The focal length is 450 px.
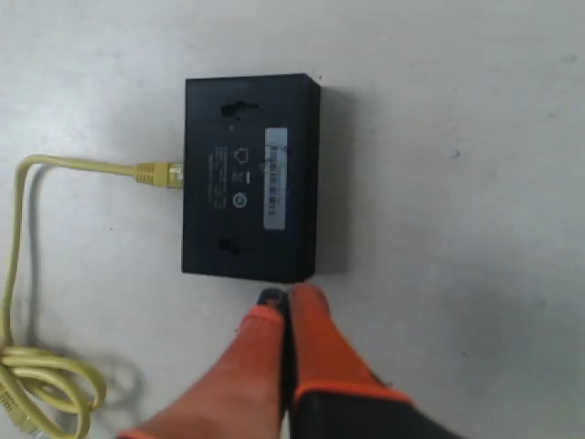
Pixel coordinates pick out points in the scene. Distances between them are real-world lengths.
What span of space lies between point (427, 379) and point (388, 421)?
0.131m

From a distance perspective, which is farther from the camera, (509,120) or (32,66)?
(32,66)

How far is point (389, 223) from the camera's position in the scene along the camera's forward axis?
184 mm

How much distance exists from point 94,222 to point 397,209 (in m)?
0.155

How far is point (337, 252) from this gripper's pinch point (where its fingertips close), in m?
0.075

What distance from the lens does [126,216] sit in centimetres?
22.9

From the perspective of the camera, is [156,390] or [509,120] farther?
[156,390]

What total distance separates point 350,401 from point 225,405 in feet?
0.061

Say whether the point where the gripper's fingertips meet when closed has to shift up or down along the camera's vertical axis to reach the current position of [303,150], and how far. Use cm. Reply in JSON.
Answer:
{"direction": "up", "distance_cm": 5.1}

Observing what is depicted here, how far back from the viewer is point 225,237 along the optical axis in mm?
183

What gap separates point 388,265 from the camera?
185 mm

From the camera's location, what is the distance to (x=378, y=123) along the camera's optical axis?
184 millimetres

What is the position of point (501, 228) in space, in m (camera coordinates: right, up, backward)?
(0.079, -0.010, -0.170)

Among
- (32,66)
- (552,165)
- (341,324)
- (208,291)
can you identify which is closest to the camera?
(552,165)

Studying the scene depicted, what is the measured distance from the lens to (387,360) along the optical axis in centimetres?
18.6

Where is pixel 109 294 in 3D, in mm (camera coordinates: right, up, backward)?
(-94, -48, -234)

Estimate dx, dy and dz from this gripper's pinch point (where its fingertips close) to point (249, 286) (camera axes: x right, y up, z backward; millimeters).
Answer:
(-19, -8, -86)

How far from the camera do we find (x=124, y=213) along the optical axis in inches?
9.03

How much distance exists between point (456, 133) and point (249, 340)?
0.124 m

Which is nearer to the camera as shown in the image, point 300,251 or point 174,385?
point 300,251

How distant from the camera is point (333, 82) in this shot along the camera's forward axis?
0.624 feet

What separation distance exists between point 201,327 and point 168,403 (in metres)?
0.044

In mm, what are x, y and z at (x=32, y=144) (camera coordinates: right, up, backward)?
(-142, 30, -249)

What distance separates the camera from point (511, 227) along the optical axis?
0.169 meters

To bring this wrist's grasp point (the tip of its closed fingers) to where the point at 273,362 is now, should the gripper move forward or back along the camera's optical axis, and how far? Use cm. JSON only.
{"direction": "back", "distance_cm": 3.9}

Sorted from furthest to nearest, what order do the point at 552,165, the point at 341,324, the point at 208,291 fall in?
the point at 208,291, the point at 341,324, the point at 552,165

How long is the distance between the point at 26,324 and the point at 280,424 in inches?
9.63
